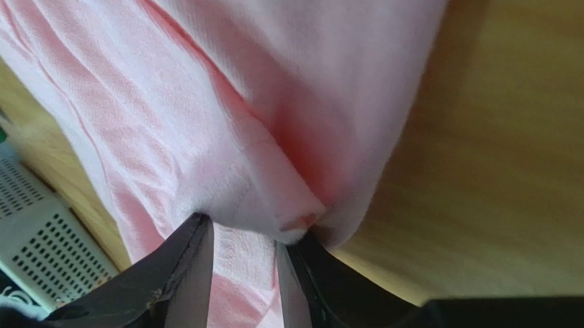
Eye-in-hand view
Which one is less deep in the scene, the spot at pixel (11, 187) or the spot at pixel (295, 9)? Tell me briefly. -> Closer: the spot at pixel (295, 9)
Say the depth of the spot at pixel (493, 275). Roughly is fine. Tell me briefly. -> It's roughly 0.10 m from the lens.
the camera and the spot at pixel (308, 287) more than 0.11 m apart? Answer yes or no. -> No.
Along the viewing direction, how far away is the spot at pixel (538, 313)? Roughly is fine. Tell me briefly. -> 0.03 m or so.
Distance of the spot at pixel (185, 280) from the lens? Roughly is fine. Tell me briefly. -> Roughly 0.09 m from the viewpoint.
